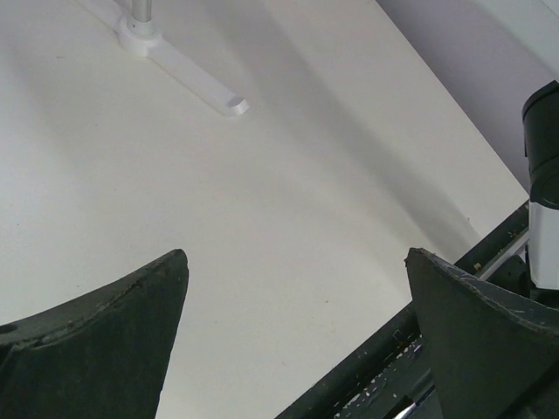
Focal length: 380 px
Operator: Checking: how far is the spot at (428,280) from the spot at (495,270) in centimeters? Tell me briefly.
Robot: Close to 57.1 cm.
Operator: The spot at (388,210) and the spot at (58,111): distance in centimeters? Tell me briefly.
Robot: Straight line: 47.2 cm.
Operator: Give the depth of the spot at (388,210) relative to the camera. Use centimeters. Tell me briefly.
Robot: It's about 58.1 cm away.
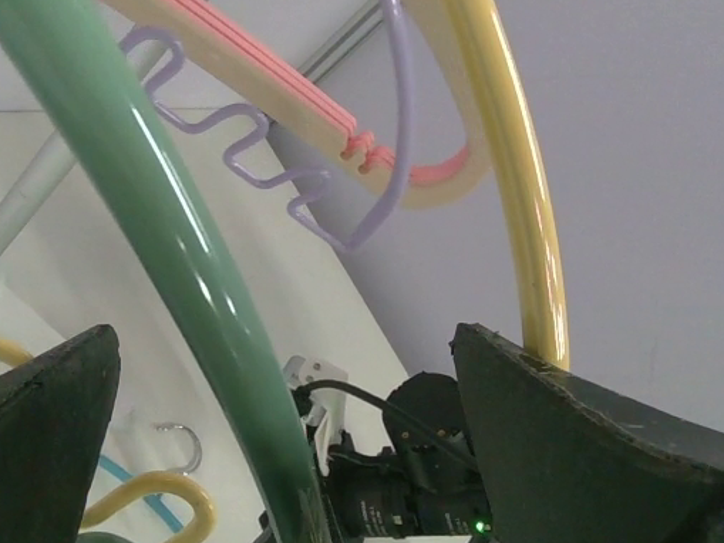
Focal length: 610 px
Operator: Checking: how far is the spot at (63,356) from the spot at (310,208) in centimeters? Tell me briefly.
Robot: Close to 87.9 cm.
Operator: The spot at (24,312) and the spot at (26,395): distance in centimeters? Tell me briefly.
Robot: Straight line: 45.8 cm.
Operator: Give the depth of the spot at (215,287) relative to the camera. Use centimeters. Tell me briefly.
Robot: It's about 8.7 cm away.
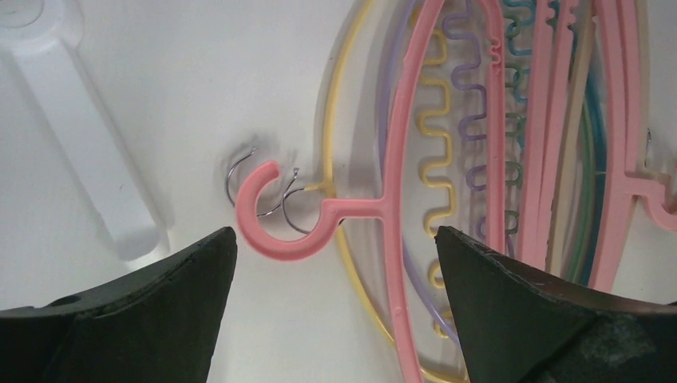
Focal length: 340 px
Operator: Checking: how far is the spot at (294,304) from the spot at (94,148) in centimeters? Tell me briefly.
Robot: Close to 18.7 cm.
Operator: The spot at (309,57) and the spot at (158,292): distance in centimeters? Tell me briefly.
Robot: Straight line: 24.8 cm.
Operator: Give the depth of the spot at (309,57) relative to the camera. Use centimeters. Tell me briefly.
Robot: It's about 28.9 cm away.
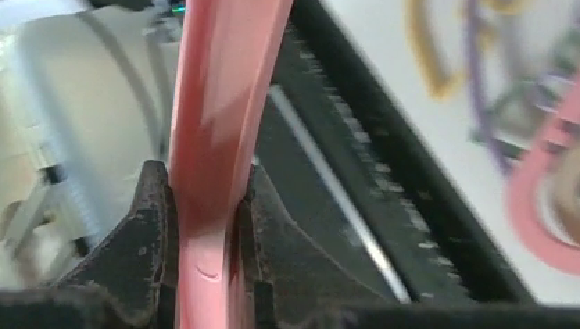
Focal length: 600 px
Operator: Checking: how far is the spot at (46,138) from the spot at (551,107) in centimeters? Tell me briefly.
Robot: Close to 74.2 cm.
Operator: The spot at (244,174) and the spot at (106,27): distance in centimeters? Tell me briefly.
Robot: Straight line: 65.1 cm.
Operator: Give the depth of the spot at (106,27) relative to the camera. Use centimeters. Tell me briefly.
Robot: It's about 70.5 cm away.
